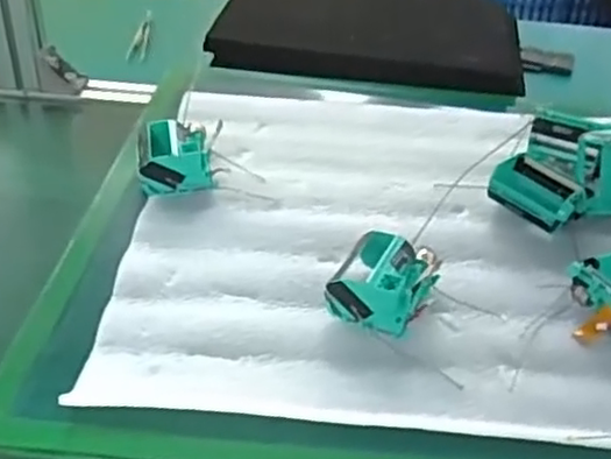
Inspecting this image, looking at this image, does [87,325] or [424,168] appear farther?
[424,168]

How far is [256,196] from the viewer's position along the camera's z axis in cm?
63.0

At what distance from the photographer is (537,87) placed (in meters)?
0.952

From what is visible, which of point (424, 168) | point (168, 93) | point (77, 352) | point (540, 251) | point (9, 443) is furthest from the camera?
point (168, 93)

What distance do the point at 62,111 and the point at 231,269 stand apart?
361 mm

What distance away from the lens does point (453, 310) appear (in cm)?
52.4

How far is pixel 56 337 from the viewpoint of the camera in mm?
490

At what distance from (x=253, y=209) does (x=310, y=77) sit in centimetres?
28.9

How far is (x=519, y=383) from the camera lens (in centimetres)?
47.5

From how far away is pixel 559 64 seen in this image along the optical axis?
3.042ft

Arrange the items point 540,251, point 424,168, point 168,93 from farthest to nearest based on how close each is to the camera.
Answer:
point 168,93 > point 424,168 > point 540,251

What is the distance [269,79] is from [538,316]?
436 mm

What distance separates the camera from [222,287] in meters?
0.540

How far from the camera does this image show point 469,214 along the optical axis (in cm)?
62.3

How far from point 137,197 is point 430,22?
46.9 cm

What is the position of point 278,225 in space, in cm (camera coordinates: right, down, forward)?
(-2.1, -0.3, 60.2)

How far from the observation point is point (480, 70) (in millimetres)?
821

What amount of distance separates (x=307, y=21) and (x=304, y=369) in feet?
1.910

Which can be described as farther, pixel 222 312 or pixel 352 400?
pixel 222 312

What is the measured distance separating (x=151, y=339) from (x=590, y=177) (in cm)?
40.3

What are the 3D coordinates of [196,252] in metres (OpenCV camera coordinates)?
(-0.080, 0.017, 0.569)

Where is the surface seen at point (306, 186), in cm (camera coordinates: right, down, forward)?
(0.1, -3.6, 64.3)

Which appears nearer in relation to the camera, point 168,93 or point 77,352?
point 77,352
